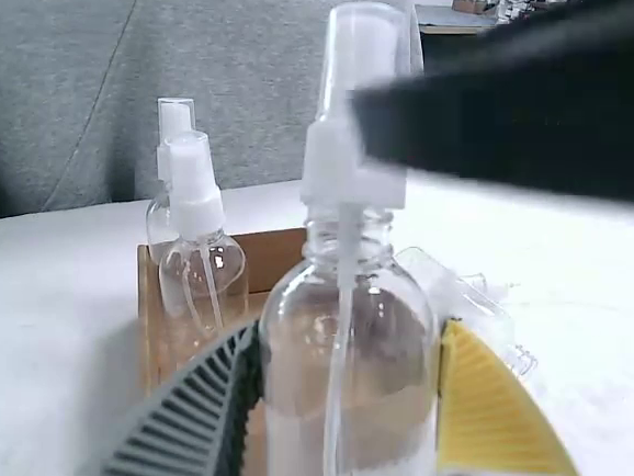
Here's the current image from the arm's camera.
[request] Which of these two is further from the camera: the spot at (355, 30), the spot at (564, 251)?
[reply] The spot at (564, 251)
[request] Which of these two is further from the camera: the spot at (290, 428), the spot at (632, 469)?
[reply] The spot at (632, 469)
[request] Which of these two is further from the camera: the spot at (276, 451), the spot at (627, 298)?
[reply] The spot at (627, 298)
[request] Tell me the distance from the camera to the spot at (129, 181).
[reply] 53 cm
